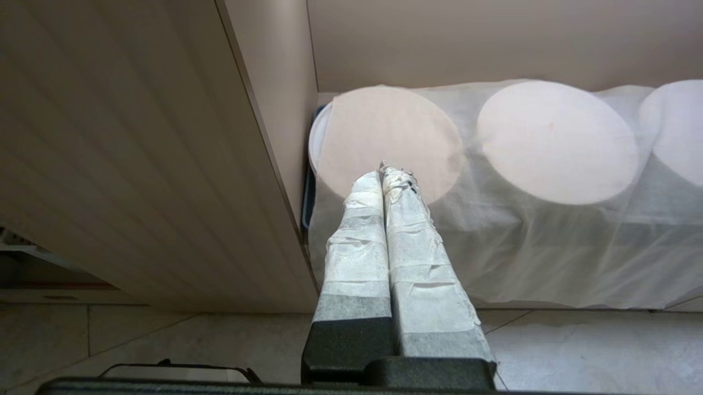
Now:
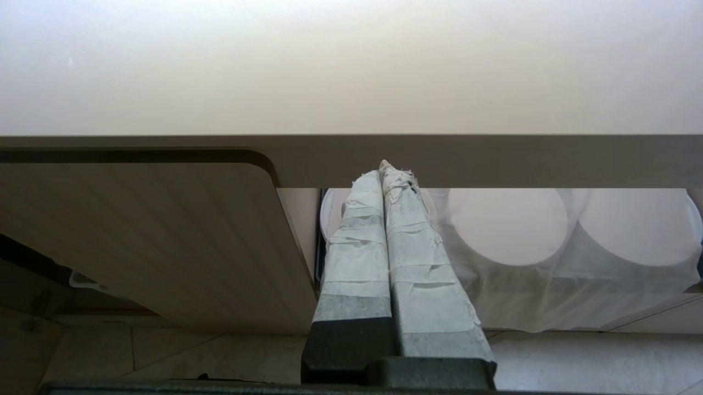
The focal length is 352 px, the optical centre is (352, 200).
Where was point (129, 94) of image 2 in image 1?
out of view
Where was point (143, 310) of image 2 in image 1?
[100, 284]
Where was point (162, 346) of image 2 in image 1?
[124, 329]
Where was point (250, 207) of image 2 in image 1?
[167, 24]
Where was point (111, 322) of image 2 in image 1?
[63, 299]
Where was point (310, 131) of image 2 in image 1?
out of view
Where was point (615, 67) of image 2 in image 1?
out of view
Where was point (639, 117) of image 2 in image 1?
out of view
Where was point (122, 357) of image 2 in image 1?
[76, 342]
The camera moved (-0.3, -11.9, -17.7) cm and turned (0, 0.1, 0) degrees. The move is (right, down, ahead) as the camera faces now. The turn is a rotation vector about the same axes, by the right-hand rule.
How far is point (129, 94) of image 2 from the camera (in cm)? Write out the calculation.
Same point in image 1: out of view, so can't triangulate
Depth by eye ≈ 32.3 cm
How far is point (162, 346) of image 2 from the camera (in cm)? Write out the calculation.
Same point in image 1: (124, 329)
Lens distortion: small
With the camera's turn undone = (124, 329) rotated by (0, -0.1, 0) degrees = (123, 329)
Parallax in x = 123 - 162 = -39 px
Pixels from centre = 123 - 352 = -229 px
Depth = (focal length · move right - pixels from centre · move ahead) / parallax = (352 · (-0.3) - (-229) · (-17.7)) / (-39) = (-105.6 - 4053.3) / (-39) = -4158.9 / (-39) = 106.6 cm
